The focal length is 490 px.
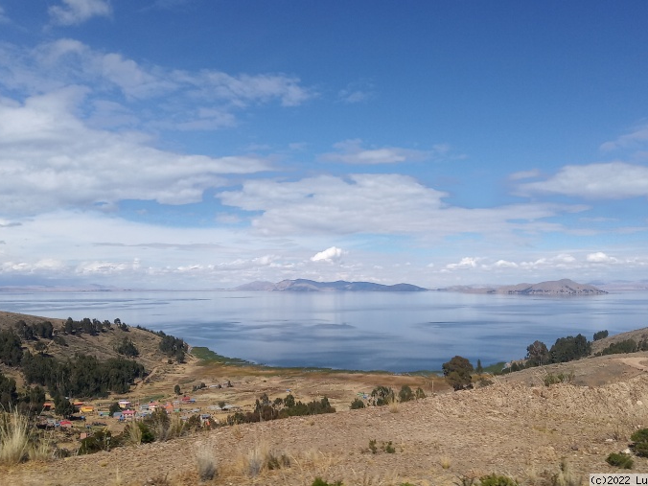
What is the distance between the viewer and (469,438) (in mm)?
8996

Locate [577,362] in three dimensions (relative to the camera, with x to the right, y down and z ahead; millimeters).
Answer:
(11388, 5379, 21222)

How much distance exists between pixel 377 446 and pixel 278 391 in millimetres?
41515

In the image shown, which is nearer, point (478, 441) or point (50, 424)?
point (478, 441)

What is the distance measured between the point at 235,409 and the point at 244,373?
26.4 metres

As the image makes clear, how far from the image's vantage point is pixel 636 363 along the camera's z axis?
660 inches

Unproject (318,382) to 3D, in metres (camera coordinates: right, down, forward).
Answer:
(-0.50, 15.26, 53.10)

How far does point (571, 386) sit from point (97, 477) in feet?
35.5

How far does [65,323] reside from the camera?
269 feet

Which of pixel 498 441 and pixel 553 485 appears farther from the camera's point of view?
pixel 498 441

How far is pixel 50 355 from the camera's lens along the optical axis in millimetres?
64795

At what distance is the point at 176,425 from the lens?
9.96 m

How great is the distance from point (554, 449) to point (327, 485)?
14.9ft

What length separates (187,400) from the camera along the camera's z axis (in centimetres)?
4604

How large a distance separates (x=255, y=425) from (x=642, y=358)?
1529cm

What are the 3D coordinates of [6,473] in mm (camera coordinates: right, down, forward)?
(-4401, 3199, 7008)

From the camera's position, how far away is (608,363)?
1733 cm

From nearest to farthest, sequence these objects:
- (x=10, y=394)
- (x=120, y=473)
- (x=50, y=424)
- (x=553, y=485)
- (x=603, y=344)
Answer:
(x=553, y=485) → (x=120, y=473) → (x=50, y=424) → (x=10, y=394) → (x=603, y=344)

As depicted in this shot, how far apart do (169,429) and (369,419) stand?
4312mm

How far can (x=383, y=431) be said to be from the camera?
983 cm

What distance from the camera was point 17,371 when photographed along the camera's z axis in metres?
56.9

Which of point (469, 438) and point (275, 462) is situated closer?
point (275, 462)

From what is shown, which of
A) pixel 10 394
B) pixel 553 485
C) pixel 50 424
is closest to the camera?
pixel 553 485
